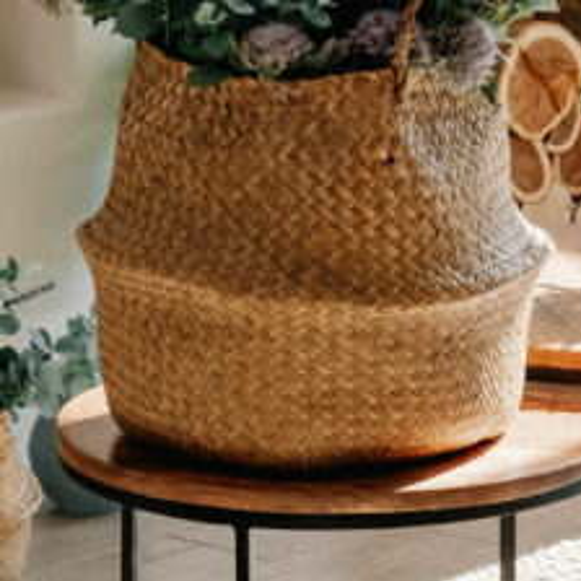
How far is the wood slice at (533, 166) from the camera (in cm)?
611.0
